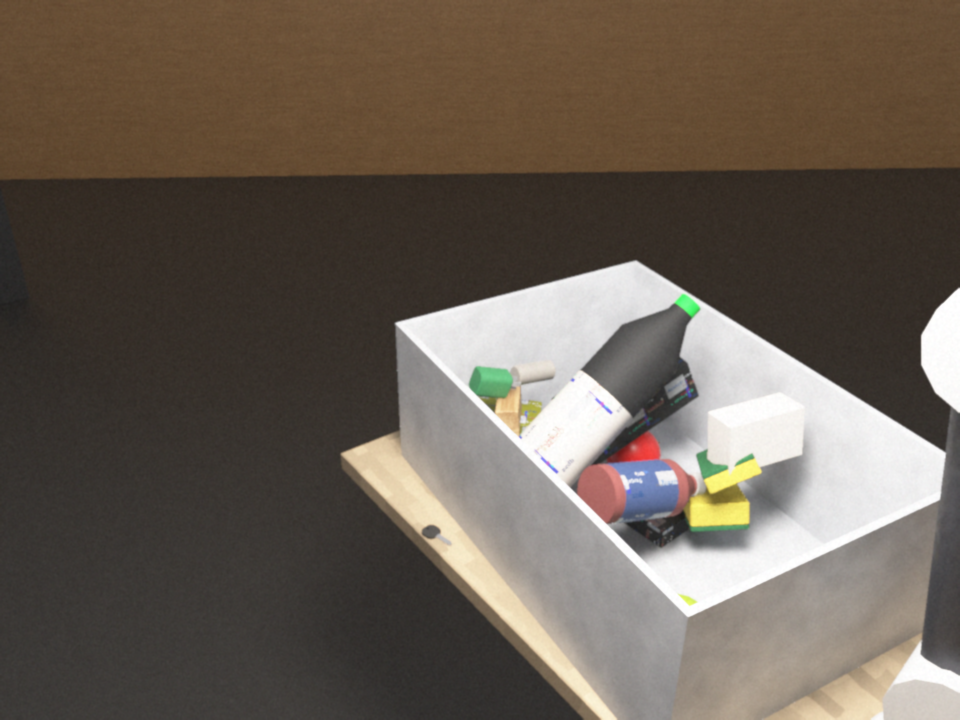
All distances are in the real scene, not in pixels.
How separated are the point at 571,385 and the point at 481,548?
0.24 m

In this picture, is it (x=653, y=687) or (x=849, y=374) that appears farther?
(x=849, y=374)

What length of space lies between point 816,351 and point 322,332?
166.7 centimetres

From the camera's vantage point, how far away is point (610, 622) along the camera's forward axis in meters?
0.97

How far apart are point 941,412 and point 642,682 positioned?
7.657 ft

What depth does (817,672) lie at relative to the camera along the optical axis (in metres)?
1.03

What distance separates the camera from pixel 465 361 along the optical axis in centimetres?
137.2

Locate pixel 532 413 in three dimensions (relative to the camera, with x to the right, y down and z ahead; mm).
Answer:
(72, 74, 1332)

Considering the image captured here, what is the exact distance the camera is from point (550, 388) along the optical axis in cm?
148.3

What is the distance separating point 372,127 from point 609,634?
12.510 feet

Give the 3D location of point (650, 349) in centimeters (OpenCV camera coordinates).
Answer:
(20.2, -1.2, 114.4)

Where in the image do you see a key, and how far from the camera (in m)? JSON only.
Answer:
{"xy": [435, 533], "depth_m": 1.256}

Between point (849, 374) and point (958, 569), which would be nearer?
point (958, 569)

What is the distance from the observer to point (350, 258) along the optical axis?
12.517 feet

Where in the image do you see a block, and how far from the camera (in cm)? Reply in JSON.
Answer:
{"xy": [510, 410], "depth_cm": 124.7}

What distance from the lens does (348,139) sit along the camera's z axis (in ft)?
14.80

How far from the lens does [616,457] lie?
128.8 centimetres

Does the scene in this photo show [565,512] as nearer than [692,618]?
No

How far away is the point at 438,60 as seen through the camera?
171.05 inches
